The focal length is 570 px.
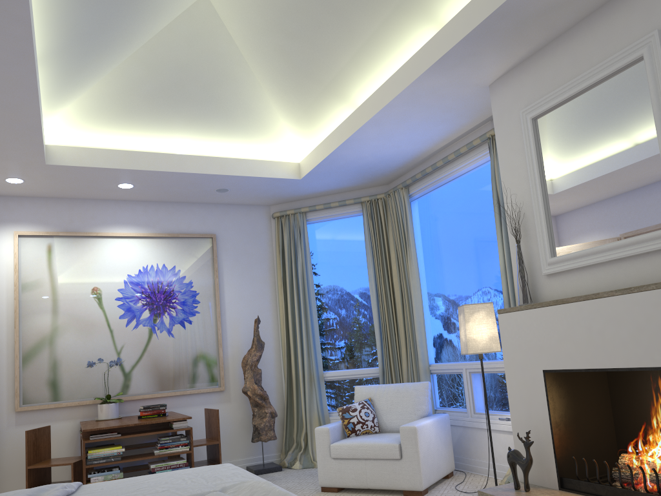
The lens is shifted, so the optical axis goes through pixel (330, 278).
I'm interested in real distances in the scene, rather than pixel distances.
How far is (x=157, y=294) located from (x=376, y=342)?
201 cm

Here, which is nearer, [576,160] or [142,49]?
[576,160]

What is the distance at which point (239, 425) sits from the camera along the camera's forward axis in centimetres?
525

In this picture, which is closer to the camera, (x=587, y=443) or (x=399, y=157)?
(x=587, y=443)

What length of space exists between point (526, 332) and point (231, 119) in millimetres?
2862

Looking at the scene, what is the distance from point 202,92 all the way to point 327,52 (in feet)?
3.59

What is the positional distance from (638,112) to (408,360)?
2.89m

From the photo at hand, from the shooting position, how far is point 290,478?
468 cm

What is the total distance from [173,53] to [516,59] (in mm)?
2339

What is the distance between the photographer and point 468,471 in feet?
14.2

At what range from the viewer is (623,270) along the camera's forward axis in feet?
8.79

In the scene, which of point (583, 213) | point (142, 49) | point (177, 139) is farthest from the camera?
point (177, 139)

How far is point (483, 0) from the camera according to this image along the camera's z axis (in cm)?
279

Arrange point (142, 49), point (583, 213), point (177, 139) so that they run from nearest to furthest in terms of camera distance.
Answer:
point (583, 213) < point (142, 49) < point (177, 139)

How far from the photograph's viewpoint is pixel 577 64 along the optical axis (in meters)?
2.89

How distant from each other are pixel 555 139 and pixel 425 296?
2172 mm

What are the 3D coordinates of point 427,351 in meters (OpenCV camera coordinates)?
(0.81, 0.61, 4.82)

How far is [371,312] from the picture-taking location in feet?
17.6

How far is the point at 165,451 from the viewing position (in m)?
4.12

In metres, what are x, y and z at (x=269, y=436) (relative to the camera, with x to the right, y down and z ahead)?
(-0.54, 1.38, 5.02)

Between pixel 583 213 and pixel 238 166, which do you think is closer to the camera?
pixel 583 213

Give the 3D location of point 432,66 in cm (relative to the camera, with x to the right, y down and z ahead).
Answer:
(57, -119, 320)

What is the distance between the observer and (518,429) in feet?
10.4
